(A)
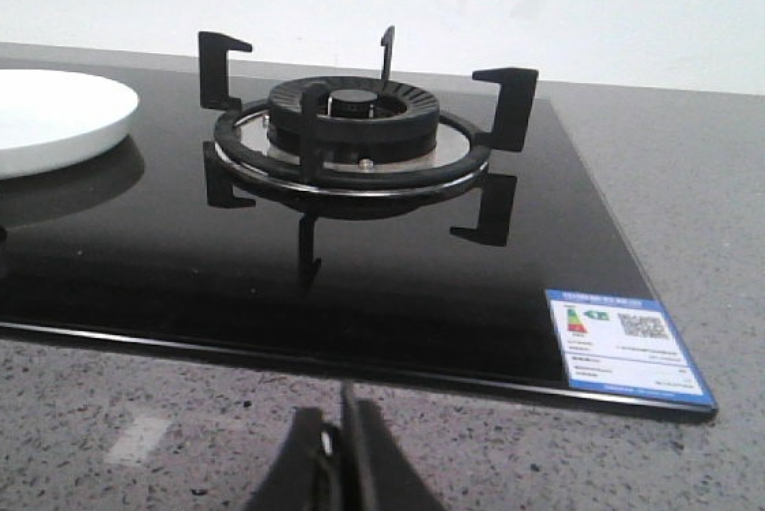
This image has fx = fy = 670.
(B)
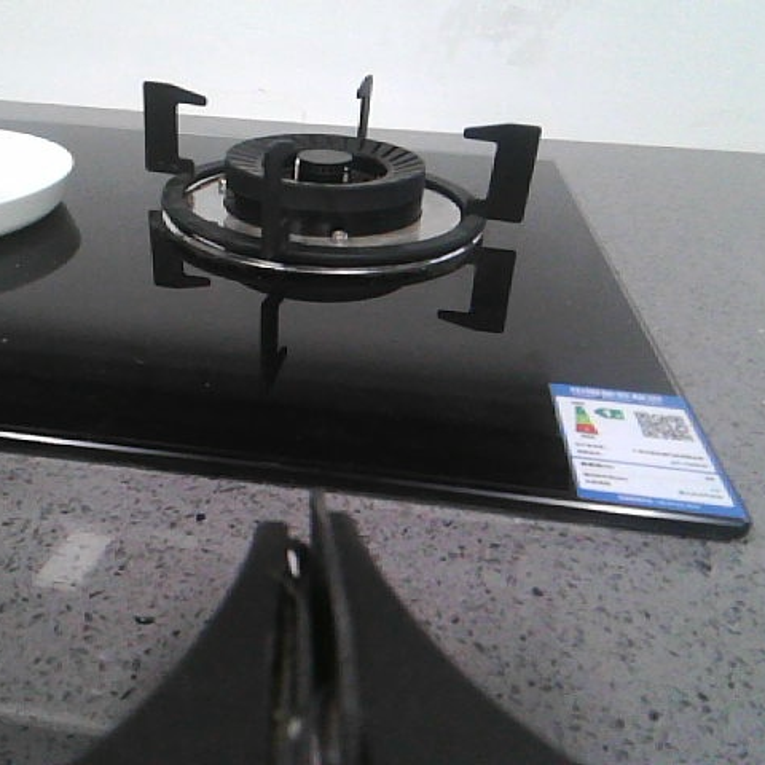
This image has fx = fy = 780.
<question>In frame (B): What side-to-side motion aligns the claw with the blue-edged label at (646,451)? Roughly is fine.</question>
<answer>right 0.11 m</answer>
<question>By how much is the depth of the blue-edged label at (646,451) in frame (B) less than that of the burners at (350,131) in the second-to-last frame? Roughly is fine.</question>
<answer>0.13 m</answer>
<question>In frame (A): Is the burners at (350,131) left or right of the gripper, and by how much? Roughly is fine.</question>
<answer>right 0.01 m</answer>
